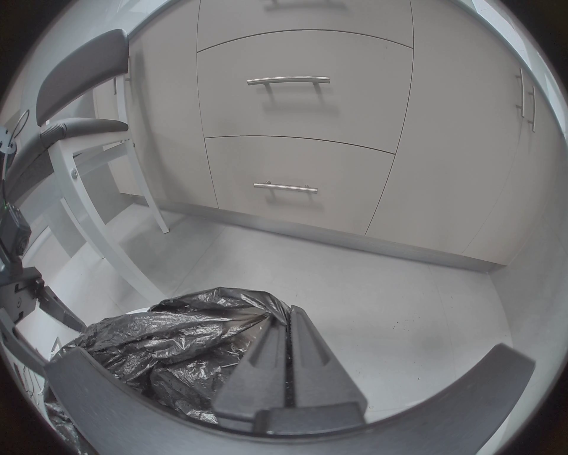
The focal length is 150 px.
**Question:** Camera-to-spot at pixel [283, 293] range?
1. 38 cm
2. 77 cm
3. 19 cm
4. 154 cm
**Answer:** 1.

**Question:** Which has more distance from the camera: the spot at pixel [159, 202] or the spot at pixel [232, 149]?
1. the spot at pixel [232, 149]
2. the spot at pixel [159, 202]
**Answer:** 2.

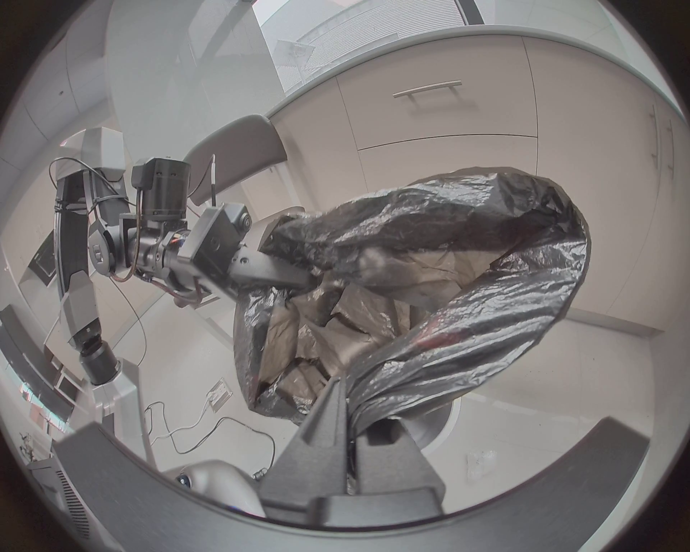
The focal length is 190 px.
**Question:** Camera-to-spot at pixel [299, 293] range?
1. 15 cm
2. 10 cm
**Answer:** 1.

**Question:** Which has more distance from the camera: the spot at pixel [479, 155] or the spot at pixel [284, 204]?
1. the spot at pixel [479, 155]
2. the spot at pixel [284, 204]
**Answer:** 2.

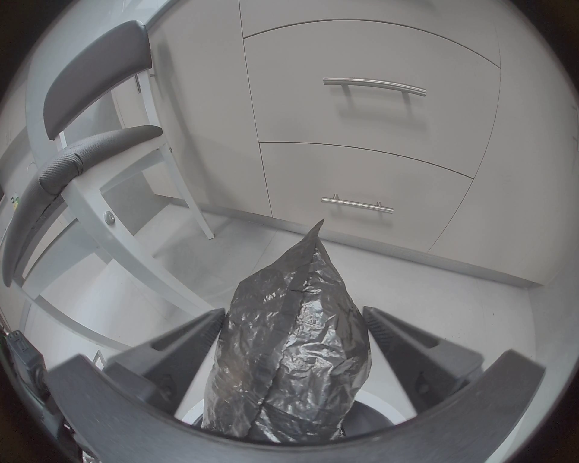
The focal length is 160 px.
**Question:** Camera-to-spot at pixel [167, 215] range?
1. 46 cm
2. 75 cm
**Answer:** 2.

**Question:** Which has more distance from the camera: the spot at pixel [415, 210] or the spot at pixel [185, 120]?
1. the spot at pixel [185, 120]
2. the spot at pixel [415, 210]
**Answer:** 1.

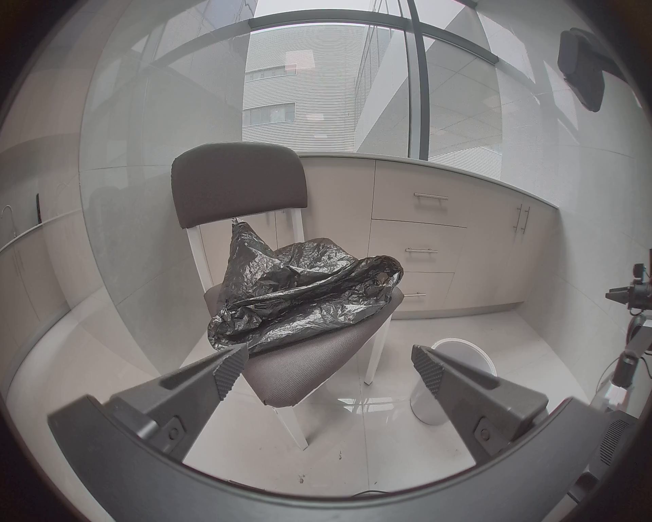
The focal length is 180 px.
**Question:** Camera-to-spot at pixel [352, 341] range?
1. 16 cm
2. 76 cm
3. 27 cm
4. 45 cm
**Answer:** 3.

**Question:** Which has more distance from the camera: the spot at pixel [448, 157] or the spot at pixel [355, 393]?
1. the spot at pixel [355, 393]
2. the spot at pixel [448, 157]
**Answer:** 2.

